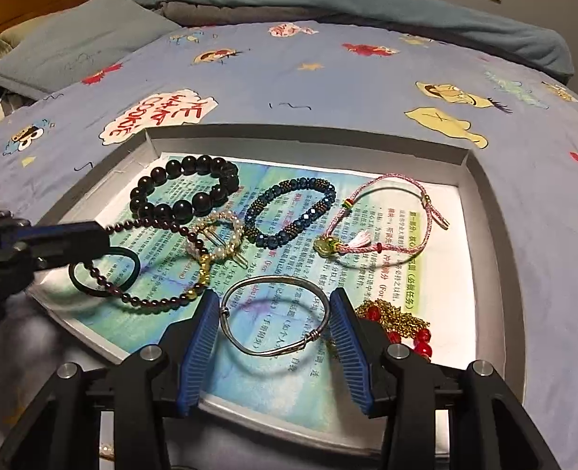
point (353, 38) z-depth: 0.626 m
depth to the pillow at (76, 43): 0.572 m
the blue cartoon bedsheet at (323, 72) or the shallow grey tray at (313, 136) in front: the shallow grey tray
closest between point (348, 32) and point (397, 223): point (397, 223)
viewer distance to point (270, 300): 0.150 m
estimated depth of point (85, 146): 0.301 m
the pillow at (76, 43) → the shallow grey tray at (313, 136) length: 0.916 m
